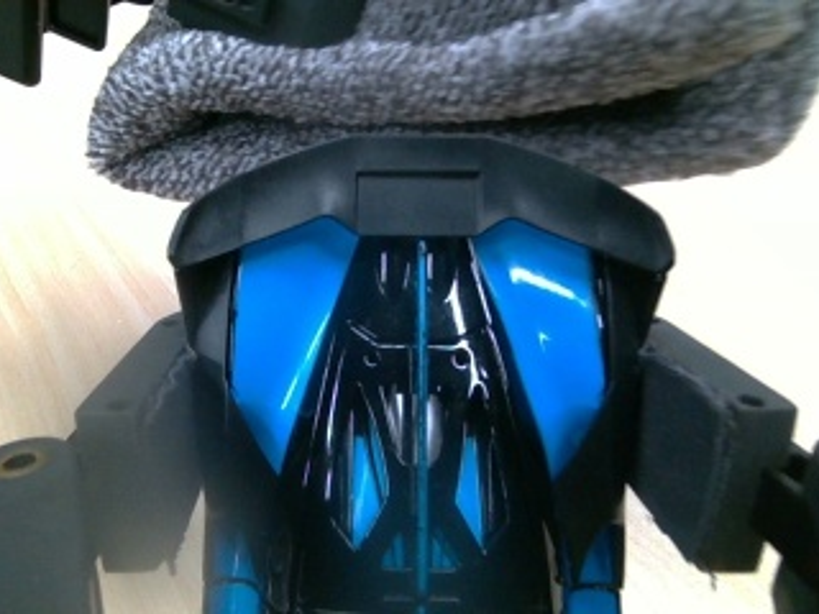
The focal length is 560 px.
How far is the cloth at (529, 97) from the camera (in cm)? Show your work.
True size ≈ 13.0 cm
Edge pixels: (95, 103), (814, 94)
Size in the image = √((814 - 95)² + (103 - 94)²) = 719 px
Depth = focal length · true size / size in the image = 560 · 13.0 / 719 = 10.1 cm
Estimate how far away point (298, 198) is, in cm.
7.7
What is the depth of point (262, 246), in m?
0.08
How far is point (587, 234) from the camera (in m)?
0.07
